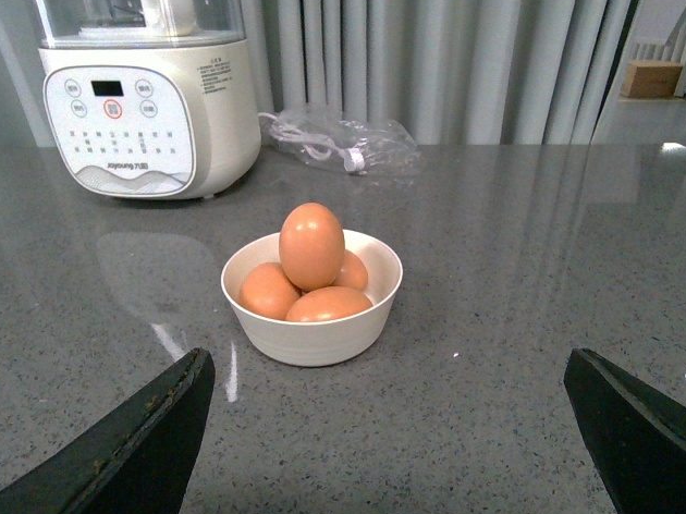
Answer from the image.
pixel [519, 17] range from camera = 0.647 m
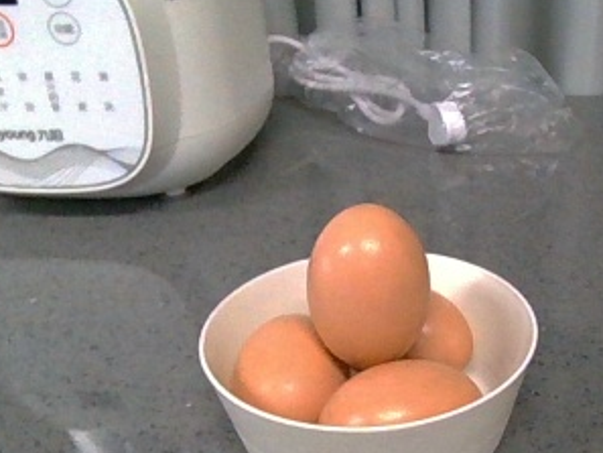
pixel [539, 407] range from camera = 0.308 m
